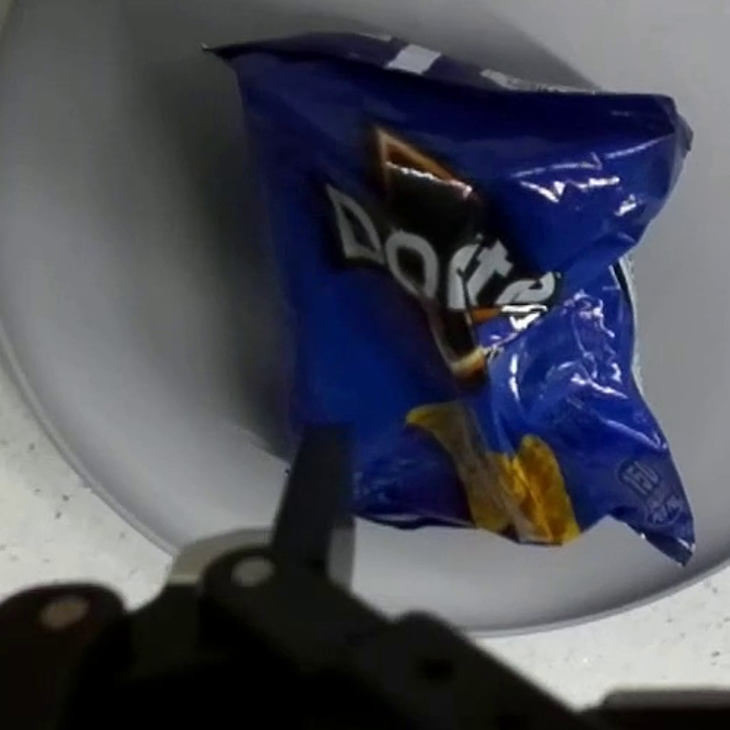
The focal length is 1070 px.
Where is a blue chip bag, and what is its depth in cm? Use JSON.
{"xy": [465, 183], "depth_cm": 22.1}
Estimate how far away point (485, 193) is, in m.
0.223
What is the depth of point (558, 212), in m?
0.229
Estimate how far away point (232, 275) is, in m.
0.290
